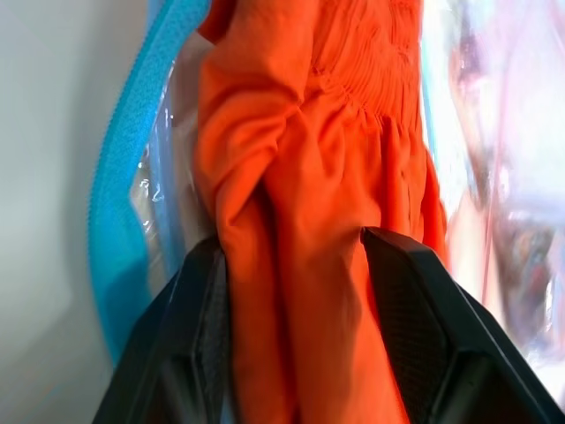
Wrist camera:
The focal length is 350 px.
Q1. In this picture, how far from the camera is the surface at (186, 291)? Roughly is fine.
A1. 0.07 metres

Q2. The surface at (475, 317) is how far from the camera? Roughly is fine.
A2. 0.06 metres

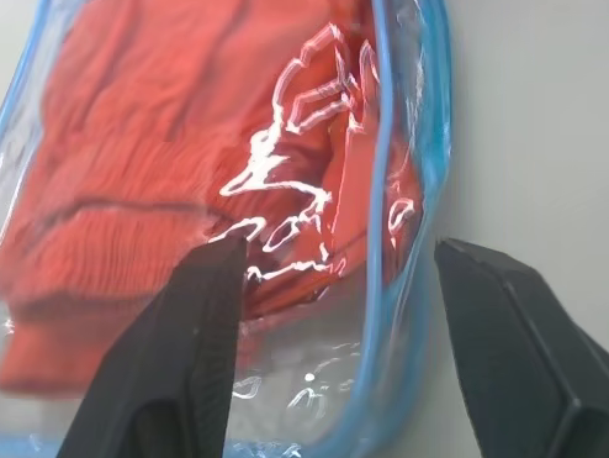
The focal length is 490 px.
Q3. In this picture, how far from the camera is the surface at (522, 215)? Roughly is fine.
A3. 0.13 metres

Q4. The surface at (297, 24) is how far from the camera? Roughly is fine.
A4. 0.14 metres

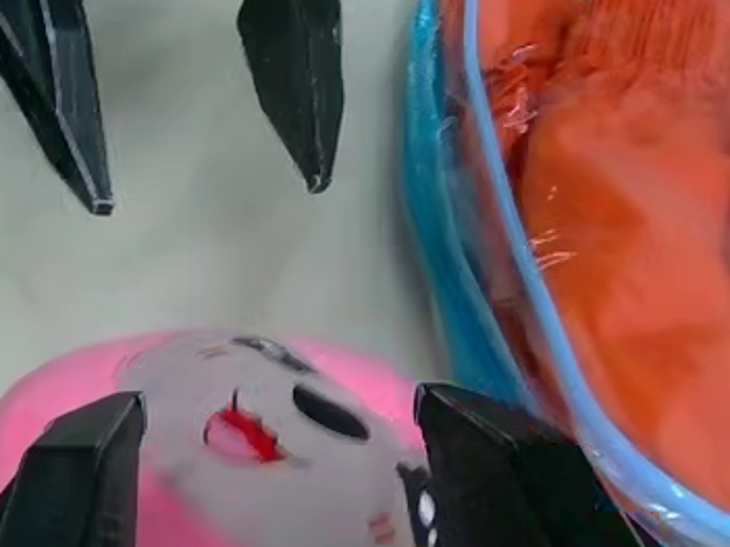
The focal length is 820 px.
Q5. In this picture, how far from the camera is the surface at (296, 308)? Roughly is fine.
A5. 0.21 metres

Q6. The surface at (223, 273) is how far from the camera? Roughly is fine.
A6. 0.22 metres

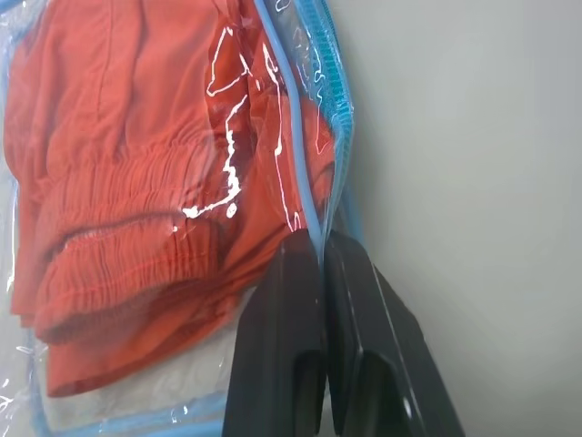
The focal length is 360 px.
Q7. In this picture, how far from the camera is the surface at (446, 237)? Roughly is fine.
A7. 0.10 metres

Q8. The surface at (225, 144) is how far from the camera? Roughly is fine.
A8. 0.11 metres

